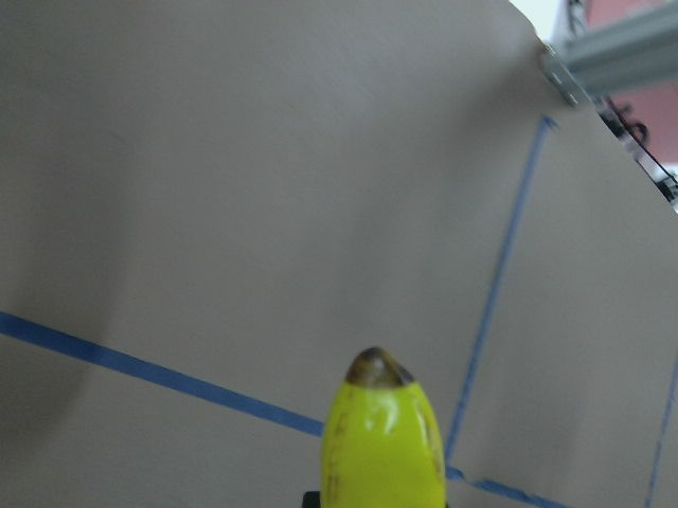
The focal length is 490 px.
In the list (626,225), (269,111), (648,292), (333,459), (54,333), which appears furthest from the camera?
(648,292)

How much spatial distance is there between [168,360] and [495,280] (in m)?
0.30

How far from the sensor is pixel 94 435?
0.26 metres

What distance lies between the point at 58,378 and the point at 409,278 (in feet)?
0.82

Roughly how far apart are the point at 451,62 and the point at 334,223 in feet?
0.61

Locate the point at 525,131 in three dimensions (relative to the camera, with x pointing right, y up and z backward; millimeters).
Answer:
(183, 123, -485)

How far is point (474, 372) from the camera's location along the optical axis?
17.60 inches

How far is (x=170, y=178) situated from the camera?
0.28m

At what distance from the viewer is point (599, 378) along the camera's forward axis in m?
0.58

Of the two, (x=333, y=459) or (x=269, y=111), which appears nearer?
(x=333, y=459)

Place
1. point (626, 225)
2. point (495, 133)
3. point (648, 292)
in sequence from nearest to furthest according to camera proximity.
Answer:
point (495, 133)
point (626, 225)
point (648, 292)

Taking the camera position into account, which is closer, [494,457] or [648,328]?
[494,457]

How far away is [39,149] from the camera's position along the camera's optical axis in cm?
24.7

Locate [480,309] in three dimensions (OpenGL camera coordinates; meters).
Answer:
(0.129, -0.048, -0.450)

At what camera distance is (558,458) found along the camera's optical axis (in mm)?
532

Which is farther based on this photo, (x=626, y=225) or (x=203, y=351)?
(x=626, y=225)

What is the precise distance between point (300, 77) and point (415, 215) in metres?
0.14

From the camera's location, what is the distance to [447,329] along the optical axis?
425 millimetres

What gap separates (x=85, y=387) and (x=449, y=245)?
29.3cm

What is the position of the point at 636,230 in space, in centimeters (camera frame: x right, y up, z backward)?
(37.8, 3.4, -62.7)

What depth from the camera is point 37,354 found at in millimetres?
248

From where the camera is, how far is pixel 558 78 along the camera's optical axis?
492 millimetres

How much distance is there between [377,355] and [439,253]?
0.30 metres
